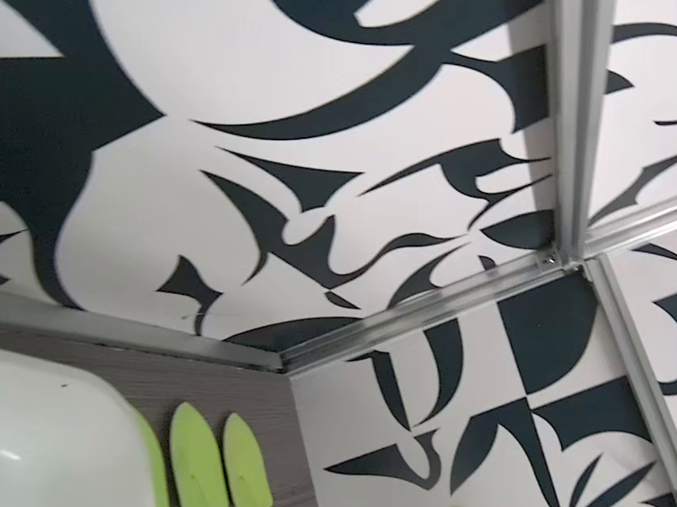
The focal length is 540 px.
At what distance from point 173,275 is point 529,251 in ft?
1.440

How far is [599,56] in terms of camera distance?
29.7cm

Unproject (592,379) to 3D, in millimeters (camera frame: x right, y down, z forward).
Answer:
(339, 158, 652)

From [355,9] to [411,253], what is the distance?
34.4 centimetres

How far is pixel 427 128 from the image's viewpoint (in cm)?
40.6

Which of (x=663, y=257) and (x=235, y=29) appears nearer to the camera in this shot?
(x=235, y=29)

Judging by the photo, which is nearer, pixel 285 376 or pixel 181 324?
pixel 181 324

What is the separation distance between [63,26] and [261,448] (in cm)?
47.4

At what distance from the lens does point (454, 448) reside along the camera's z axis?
70.5 centimetres

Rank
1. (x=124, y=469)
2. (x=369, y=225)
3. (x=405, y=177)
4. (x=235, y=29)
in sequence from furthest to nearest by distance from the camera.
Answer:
(x=369, y=225)
(x=405, y=177)
(x=124, y=469)
(x=235, y=29)

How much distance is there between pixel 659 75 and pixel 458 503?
547 mm

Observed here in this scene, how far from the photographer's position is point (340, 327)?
2.555 ft

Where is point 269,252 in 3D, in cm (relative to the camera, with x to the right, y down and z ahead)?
(-5.8, 0.1, 52.5)

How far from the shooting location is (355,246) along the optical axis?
22.14 inches

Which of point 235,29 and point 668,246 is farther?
point 668,246

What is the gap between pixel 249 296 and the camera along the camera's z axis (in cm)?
60.5

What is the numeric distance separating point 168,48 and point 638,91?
1.103 feet

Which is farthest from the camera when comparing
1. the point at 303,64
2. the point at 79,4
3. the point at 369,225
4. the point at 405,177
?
the point at 369,225

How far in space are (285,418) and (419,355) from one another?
19.9cm

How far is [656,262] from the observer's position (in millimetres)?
647

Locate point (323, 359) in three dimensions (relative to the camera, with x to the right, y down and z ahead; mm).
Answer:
(-16, 145, 788)

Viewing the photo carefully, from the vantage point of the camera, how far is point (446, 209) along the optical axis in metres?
0.533

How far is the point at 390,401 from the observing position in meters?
0.758
